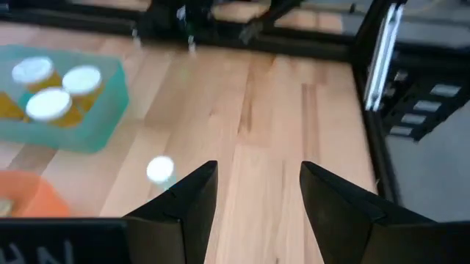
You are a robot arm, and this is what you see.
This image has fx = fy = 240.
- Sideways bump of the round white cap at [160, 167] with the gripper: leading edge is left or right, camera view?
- Left
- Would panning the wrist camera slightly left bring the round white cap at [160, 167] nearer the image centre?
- Yes
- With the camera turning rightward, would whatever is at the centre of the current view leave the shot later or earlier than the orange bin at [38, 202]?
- Later
